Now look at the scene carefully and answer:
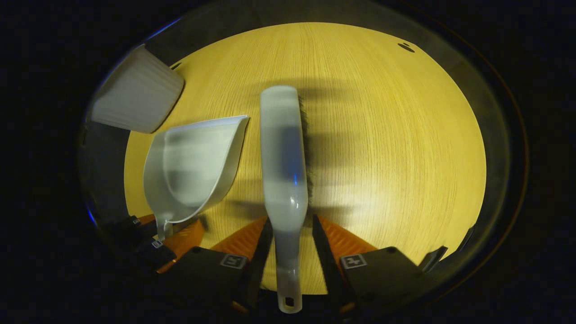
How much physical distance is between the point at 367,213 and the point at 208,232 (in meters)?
0.212

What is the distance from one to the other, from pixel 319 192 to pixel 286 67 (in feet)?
0.620

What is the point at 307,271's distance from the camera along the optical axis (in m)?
0.142

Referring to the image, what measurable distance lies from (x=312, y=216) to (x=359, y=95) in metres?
0.169

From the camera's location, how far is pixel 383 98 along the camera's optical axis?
0.135 meters

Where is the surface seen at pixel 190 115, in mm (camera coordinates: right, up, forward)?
(-152, 87, 172)

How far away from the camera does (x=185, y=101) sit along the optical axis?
0.579 ft

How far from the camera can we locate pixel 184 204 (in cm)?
16.2

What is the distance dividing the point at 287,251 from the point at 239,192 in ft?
0.296

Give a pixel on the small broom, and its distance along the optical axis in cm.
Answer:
[283,149], 11.0 cm

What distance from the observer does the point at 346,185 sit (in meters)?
0.141

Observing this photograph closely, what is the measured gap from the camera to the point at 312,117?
0.487 feet

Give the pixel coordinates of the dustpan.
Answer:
[193,166]

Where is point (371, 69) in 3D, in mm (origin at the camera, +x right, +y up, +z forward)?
(120, 157, 137)

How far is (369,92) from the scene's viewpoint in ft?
0.453

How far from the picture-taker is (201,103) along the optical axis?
170mm
